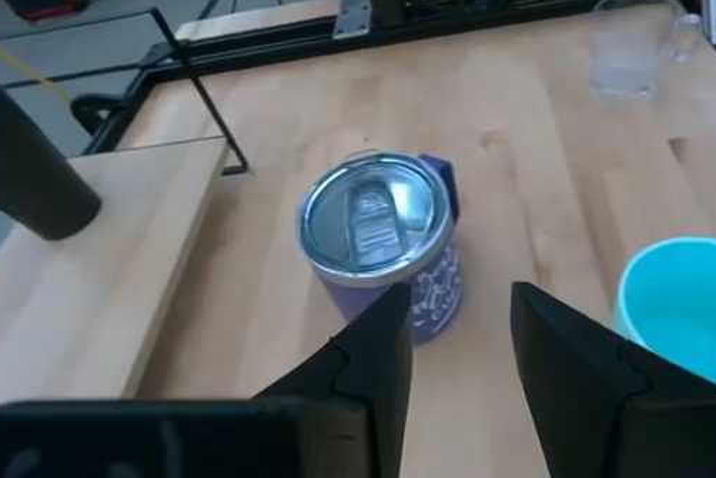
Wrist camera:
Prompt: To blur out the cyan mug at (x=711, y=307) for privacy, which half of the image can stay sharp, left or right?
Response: Left

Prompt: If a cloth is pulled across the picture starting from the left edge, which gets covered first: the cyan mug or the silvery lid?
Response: The silvery lid

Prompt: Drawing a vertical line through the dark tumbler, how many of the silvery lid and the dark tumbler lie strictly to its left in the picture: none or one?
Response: None

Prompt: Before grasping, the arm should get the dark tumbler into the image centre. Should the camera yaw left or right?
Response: Left

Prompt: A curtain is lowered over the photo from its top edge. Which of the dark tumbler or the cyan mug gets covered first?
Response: The dark tumbler

